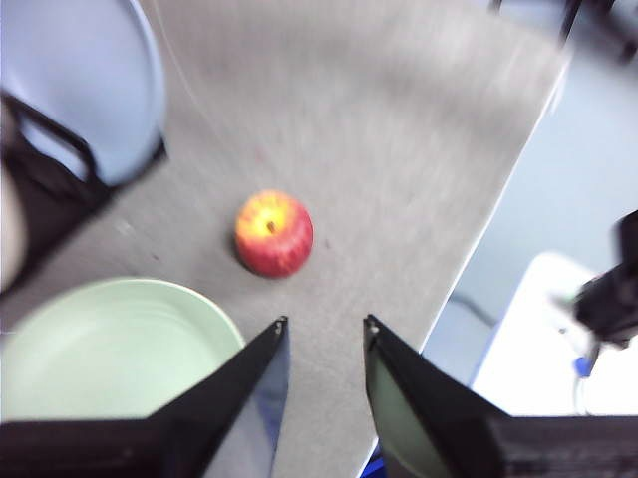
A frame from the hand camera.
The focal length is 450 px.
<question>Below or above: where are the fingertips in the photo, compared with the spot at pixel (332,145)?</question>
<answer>below</answer>
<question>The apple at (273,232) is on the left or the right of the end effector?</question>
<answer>left</answer>
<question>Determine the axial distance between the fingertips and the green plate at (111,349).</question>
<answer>about 202 mm</answer>
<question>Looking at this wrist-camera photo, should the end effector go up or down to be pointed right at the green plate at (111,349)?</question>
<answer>down</answer>
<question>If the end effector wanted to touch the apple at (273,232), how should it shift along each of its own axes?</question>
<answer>45 mm to the left / 56 mm down / 245 mm forward</answer>
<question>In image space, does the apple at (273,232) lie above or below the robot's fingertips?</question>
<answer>above</answer>
